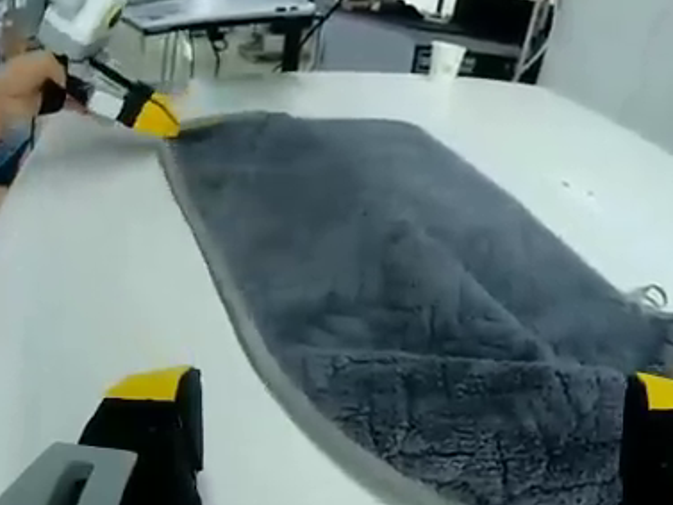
camera to the point at (x=548, y=411) distance pls
Give it in centimeters. Reply in plain English. Answer: In camera coordinates, the point at (x=548, y=411) has a depth of 11.8 centimeters.
If I'm looking through this camera, how far away is the point at (x=432, y=211)? Give it in centimeters. Reply in plain English. Answer: Relative to the camera, the point at (x=432, y=211) sits at a depth of 29.3 centimeters.
Compare the point at (x=631, y=102) with the point at (x=159, y=364): which one is closer to the camera? Reply in plain English. Answer: For the point at (x=631, y=102) versus the point at (x=159, y=364), closer to the camera is the point at (x=159, y=364).
Measure the point at (x=402, y=31) to the point at (x=589, y=400), straight line. Give it in centimeters. Reply in plain English. Answer: From the point at (x=402, y=31) to the point at (x=589, y=400) it is 227.4 centimeters.
